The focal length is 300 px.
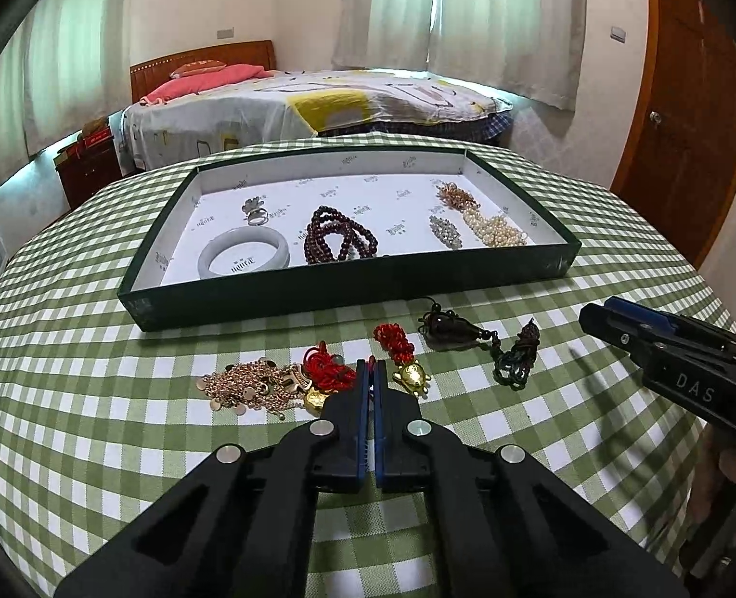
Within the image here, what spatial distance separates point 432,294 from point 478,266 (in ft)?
0.114

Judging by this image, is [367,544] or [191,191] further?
[191,191]

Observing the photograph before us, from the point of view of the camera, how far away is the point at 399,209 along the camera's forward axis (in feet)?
0.877

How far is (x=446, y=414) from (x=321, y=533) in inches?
3.16

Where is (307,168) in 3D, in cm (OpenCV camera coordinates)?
(-6.8, -14.5, 30.4)

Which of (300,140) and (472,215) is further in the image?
(300,140)

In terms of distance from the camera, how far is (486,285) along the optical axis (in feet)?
0.641

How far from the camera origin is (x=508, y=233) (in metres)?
0.227

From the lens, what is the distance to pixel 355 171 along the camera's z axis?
1.048 feet

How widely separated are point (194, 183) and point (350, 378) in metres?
0.273

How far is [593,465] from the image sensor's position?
10.5 centimetres

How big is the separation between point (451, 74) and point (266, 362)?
1849 mm

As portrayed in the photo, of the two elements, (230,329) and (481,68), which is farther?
(481,68)

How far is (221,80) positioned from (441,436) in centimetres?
225.6

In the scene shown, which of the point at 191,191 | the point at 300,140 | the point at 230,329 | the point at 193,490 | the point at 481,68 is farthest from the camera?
the point at 481,68

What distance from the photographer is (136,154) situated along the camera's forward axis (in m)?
1.232

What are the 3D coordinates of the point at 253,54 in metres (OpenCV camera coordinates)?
(-1.032, -2.171, 1.825)

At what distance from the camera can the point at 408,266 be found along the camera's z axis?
0.164 meters

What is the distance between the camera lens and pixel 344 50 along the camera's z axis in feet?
5.120

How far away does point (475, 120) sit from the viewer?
104.5 cm

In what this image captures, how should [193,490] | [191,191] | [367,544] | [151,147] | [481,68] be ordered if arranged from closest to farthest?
[193,490], [367,544], [191,191], [151,147], [481,68]

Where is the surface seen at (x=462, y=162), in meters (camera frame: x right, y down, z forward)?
(0.121, -0.173, 0.338)

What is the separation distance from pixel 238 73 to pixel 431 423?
2345mm
